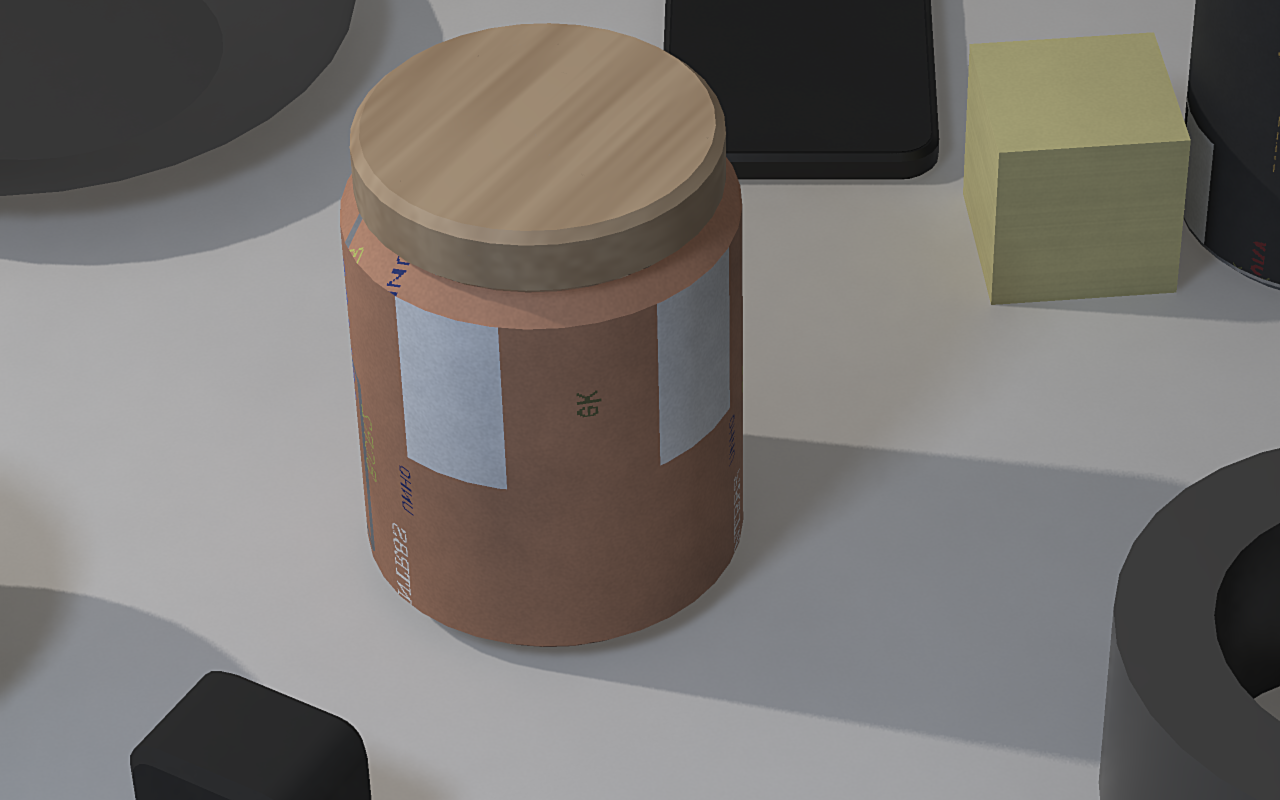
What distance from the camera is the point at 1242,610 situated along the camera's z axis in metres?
0.739

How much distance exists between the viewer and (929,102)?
0.914 m

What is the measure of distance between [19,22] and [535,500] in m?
0.282

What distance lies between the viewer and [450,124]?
0.734 meters

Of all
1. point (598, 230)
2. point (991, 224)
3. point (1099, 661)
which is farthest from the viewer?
point (991, 224)

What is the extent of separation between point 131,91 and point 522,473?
0.782 ft

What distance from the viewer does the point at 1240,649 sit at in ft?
2.451

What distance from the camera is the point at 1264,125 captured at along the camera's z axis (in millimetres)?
837

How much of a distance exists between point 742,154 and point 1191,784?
0.861 ft

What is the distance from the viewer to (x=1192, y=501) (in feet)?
2.419

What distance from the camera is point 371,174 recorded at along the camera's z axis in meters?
0.722

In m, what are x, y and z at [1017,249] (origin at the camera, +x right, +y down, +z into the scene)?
(0.088, -0.035, 0.855)

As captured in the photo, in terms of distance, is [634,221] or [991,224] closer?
[634,221]

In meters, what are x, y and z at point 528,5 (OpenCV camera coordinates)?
(-0.029, -0.104, 0.966)

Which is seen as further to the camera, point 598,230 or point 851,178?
point 851,178

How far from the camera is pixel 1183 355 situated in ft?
2.785

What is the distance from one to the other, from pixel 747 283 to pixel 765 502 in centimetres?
7.9
